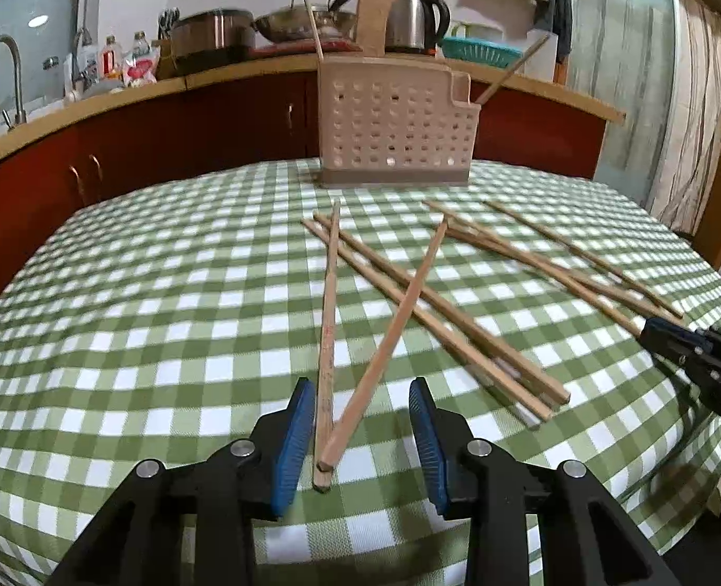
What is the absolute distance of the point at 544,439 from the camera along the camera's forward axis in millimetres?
115

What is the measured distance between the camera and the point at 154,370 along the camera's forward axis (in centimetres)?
13.9

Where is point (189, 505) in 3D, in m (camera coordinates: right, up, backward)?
(-0.041, -0.049, -0.056)

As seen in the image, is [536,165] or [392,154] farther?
[536,165]

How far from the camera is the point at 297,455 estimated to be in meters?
0.081

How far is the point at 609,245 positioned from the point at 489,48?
77.5 cm

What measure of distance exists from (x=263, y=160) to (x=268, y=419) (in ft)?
2.663

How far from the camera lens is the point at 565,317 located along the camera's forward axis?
18.0 centimetres

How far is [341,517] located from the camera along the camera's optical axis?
93 mm

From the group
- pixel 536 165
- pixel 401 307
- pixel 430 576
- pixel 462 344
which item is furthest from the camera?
pixel 536 165

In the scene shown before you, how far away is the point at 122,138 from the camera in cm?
50.2

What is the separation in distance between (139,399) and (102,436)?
29 millimetres

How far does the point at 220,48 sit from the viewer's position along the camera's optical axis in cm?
68.5

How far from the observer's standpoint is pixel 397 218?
0.282m

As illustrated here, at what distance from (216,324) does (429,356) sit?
0.117 meters

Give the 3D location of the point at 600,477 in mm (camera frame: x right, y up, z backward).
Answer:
(105, -79, -94)

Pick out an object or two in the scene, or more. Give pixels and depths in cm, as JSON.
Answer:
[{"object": "green checked tablecloth", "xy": [153, 336], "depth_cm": 15.6}, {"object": "perforated white utensil holder", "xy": [394, 127], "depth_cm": 30.4}]

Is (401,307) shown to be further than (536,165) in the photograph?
No
